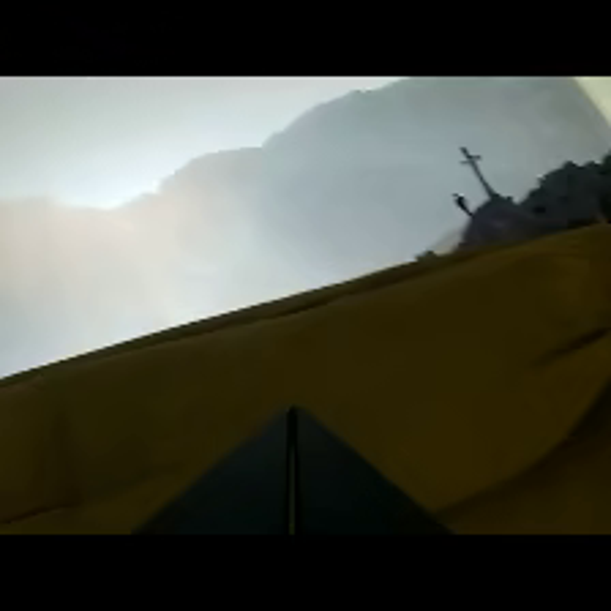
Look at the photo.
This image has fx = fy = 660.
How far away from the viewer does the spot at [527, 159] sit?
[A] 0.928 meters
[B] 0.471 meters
[B] 0.471 meters

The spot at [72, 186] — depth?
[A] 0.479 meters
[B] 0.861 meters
[A] 0.479 meters

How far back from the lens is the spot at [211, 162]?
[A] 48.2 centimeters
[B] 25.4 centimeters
[A] 48.2 centimeters

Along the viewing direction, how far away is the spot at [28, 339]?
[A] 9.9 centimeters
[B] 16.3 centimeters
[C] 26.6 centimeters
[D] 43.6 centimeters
[D] 43.6 centimeters

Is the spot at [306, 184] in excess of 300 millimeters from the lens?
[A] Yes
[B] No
[A] Yes

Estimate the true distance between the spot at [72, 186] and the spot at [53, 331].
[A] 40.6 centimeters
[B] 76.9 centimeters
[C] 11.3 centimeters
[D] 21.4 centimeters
[C] 11.3 centimeters

